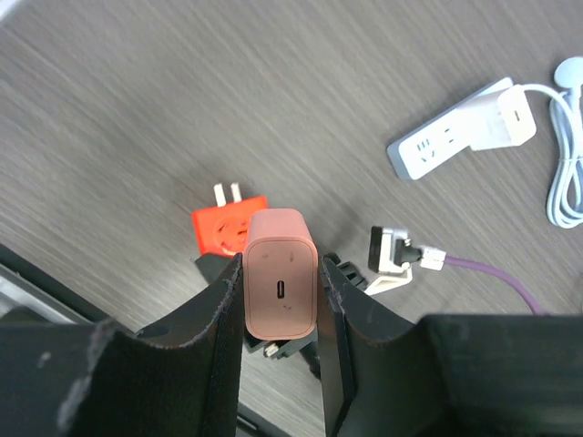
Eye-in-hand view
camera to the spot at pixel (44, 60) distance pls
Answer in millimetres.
Around 289 millimetres.
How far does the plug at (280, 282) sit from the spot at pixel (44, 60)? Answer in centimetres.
About 29.5 centimetres.
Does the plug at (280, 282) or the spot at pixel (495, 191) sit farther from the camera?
The spot at pixel (495, 191) sits farther back.
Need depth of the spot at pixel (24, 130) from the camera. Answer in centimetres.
Roughly 28.9 centimetres.
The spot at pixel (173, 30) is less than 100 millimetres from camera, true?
no
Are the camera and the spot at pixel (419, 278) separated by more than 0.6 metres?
no
